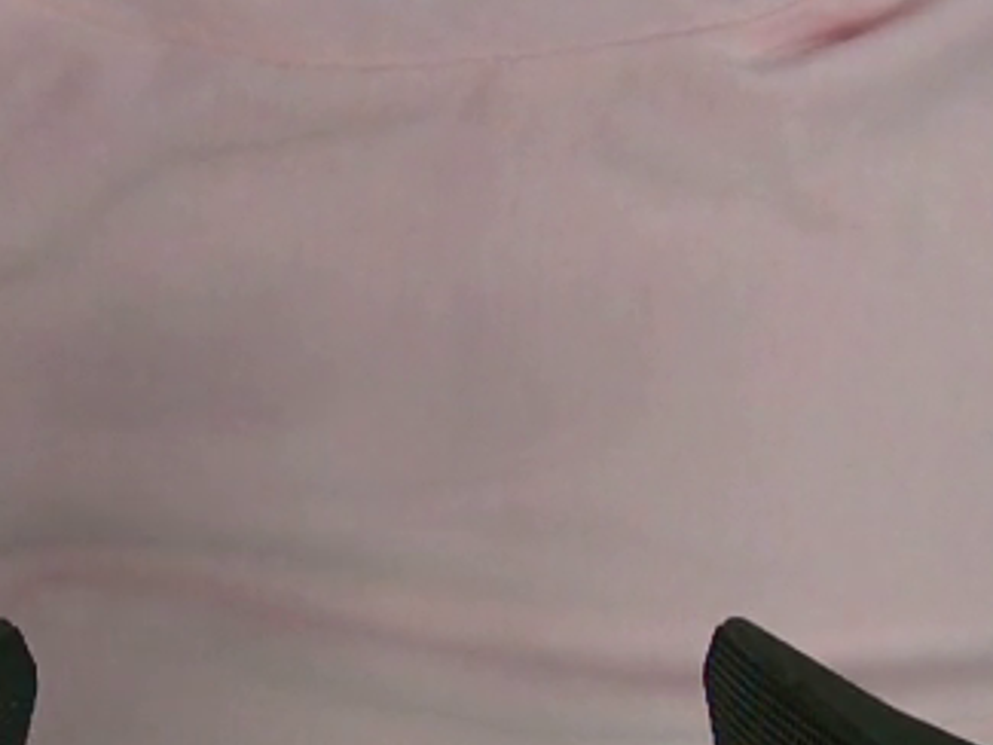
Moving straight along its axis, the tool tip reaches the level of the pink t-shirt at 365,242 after 9 cm.
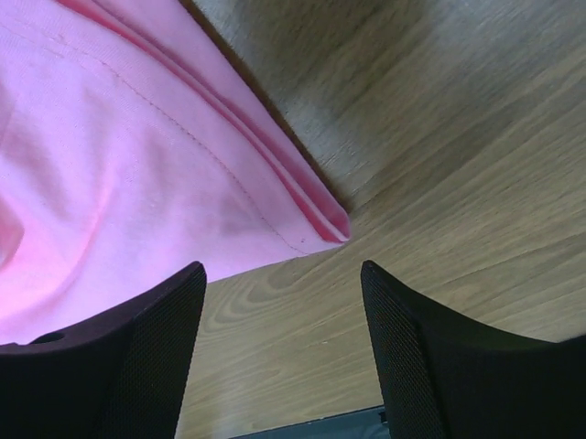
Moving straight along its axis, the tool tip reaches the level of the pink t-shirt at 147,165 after 3 cm.
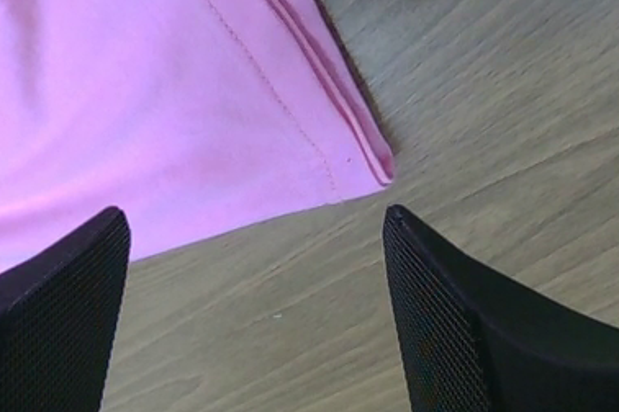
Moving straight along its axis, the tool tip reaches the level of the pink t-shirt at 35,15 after 9 cm.
